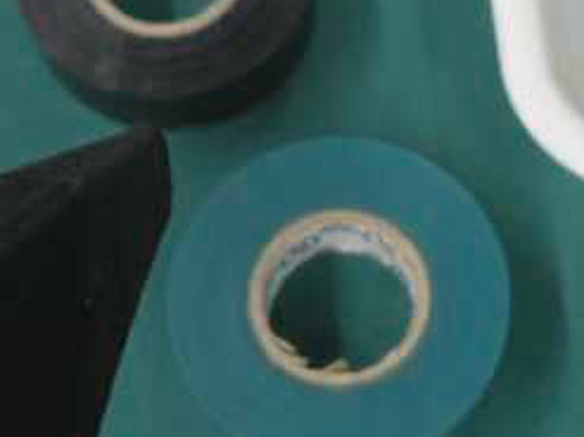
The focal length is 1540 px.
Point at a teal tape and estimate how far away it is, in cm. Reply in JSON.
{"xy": [440, 338], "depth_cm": 31.5}
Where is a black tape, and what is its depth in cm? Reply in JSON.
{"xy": [72, 29], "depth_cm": 33.4}
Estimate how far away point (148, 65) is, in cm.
33.2
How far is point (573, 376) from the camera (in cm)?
32.8
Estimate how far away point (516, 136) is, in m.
0.349
